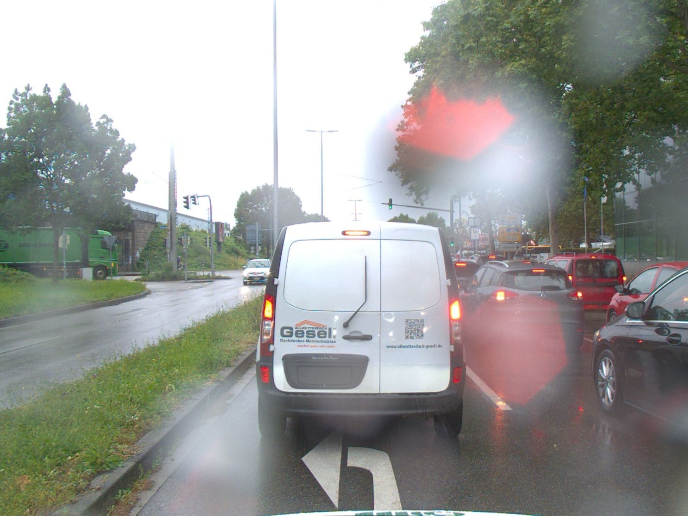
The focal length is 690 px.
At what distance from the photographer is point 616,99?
73.8ft

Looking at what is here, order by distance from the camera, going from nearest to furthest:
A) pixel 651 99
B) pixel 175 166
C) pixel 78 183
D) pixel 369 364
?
pixel 369 364 < pixel 651 99 < pixel 78 183 < pixel 175 166

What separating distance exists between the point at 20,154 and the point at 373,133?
3193 centimetres

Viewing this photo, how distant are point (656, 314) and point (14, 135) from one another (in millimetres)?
30480

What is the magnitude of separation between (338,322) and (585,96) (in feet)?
58.6

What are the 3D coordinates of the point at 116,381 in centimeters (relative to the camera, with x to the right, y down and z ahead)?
(-253, 131, 784)

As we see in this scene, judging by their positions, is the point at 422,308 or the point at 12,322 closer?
the point at 422,308

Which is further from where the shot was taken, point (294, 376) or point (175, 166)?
point (175, 166)

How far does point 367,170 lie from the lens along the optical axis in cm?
552

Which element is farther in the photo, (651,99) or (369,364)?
(651,99)

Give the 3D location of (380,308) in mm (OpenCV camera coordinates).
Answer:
(287, 383, 5462)

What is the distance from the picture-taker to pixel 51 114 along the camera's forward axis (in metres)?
30.8

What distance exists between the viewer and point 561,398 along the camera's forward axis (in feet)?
36.7

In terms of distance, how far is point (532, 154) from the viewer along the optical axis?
3302 cm

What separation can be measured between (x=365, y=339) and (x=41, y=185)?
98.8 ft

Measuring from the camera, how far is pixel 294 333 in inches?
215

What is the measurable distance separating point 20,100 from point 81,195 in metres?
5.04

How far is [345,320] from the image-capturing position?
546 centimetres

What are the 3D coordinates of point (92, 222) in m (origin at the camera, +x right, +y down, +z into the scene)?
(-11.75, -1.58, 32.99)

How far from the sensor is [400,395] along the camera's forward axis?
214 inches

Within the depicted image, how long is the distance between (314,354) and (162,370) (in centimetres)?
275

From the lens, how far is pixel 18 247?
50.2m

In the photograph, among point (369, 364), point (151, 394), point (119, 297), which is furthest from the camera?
point (119, 297)
